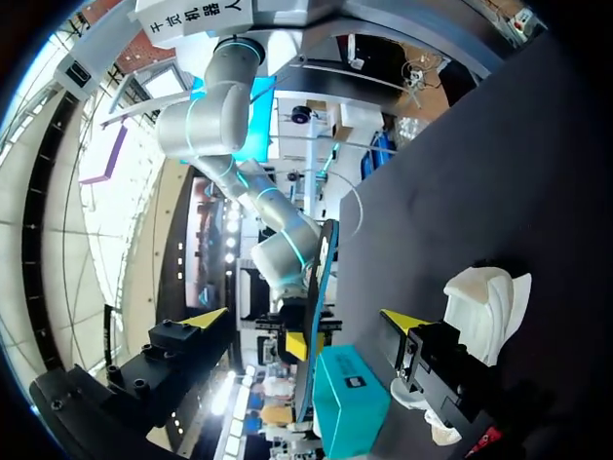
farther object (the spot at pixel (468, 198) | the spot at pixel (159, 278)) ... the spot at pixel (159, 278)
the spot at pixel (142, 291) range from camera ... 13.6 feet
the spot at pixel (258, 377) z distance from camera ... 15.2 feet
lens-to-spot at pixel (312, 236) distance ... 1.6 feet
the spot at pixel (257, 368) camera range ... 16.1 feet
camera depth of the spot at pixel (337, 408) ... 2.0 feet
